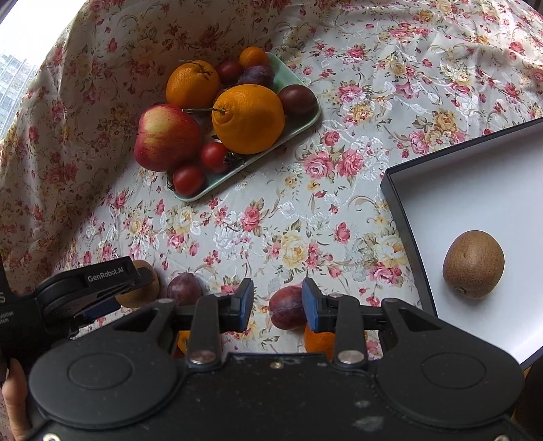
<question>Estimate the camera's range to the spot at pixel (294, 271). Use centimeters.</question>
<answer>22.1 centimeters from the camera.</answer>
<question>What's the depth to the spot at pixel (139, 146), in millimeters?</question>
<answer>The spot at pixel (139, 146) sits about 216 millimeters away.</answer>
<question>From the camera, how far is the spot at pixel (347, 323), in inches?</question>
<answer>2.9 inches or so.</answer>
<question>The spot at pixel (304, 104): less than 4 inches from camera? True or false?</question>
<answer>False.</answer>
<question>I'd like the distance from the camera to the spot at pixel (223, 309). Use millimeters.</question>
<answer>The camera is 96 millimeters from the spot at pixel (223, 309).</answer>
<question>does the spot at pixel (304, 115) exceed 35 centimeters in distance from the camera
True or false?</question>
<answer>False.</answer>
